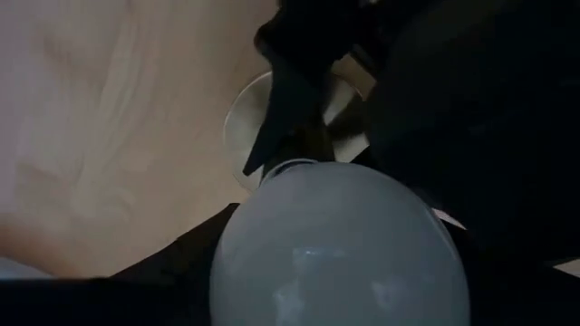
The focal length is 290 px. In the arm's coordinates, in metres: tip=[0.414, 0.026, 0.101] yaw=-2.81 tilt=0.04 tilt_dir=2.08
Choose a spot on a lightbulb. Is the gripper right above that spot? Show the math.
Lightbulb: pixel (339, 250)
Spot straight below the gripper: (319, 216)
Offset right in the image ≈ 0.000 m
Offset up in the image ≈ 0.017 m (as if seen from straight overhead; perspective puts the point's pixel below the landing spot)
Image right, in the arm's axes = (cos(yaw), sin(yaw)) = (cos(-2.81), sin(-2.81)) = (-0.946, -0.326)
Image up, in the arm's axes = (-sin(yaw), cos(yaw)) = (0.326, -0.946)
Move = offset right × image right + offset up × image up = 0.000 × (-0.946, -0.326) + 0.017 × (0.326, -0.946) = (0.006, -0.016) m
New position = tip + move = (0.414, 0.026) + (0.006, -0.016) = (0.420, 0.010) m
Distance to move = √(0.006² + (-0.016)²) = 0.017 m
Lined up (within 0.02 m)? 0.017 < 0.02, so yes
